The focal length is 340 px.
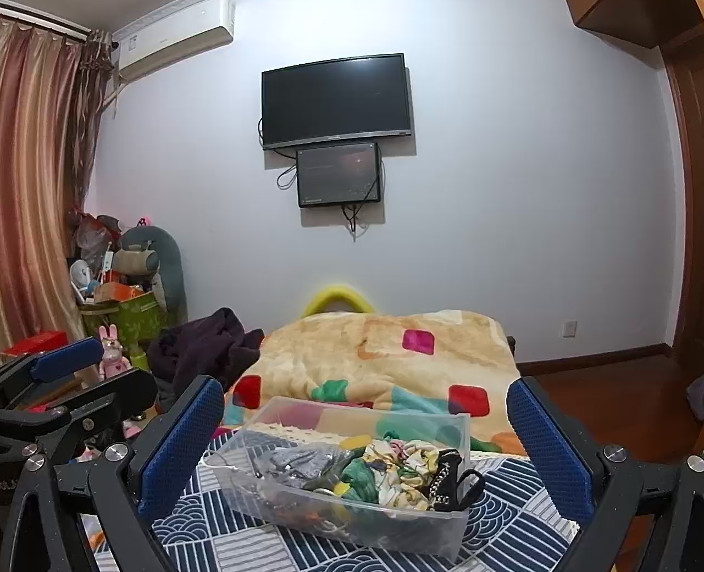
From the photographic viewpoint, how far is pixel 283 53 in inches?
57.82

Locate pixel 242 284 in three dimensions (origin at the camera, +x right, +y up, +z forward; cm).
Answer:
(-58.3, 0.6, 175.2)

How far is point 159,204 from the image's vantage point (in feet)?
5.638

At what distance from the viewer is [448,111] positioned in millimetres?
1436

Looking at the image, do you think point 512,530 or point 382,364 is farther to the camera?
point 382,364

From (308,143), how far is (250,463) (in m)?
1.444

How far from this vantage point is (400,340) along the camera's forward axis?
0.866m

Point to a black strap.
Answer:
(456,478)

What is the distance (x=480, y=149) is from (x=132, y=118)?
6.756 feet

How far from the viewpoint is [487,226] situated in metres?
1.532

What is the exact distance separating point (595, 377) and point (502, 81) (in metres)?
1.654

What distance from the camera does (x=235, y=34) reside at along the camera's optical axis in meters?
1.469

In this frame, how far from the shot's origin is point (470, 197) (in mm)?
1513

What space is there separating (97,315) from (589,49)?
3.038 meters

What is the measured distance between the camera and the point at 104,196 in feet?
5.764

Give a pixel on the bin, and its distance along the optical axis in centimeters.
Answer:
[352,472], 26.5 centimeters

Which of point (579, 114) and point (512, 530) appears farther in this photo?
point (579, 114)

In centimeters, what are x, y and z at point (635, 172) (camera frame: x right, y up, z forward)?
(158.3, 64.5, 133.1)

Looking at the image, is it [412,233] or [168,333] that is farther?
[412,233]
